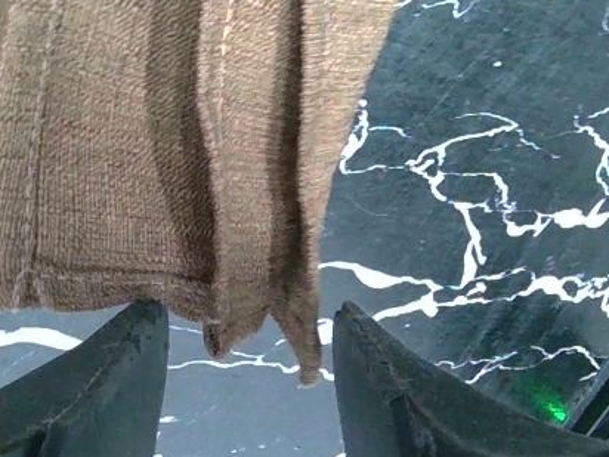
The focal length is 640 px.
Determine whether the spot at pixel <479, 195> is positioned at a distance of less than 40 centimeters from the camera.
Yes.
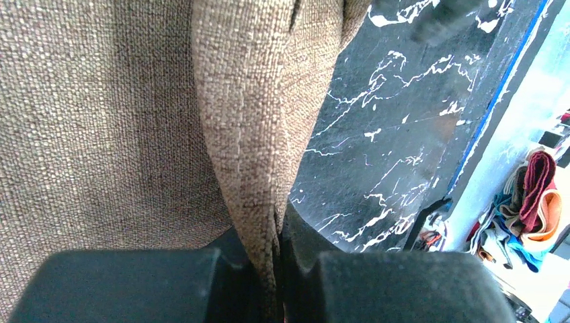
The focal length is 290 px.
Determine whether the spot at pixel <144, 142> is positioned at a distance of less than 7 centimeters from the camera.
No.
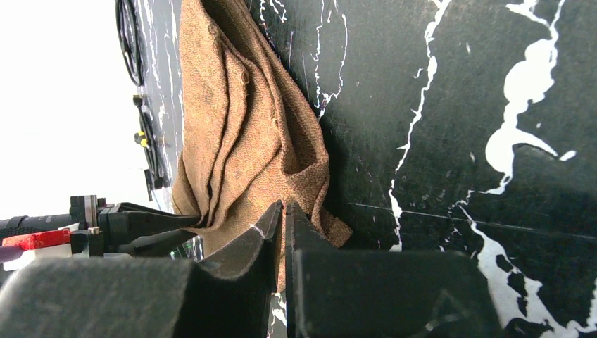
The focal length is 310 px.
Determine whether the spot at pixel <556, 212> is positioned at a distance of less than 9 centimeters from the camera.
Yes.
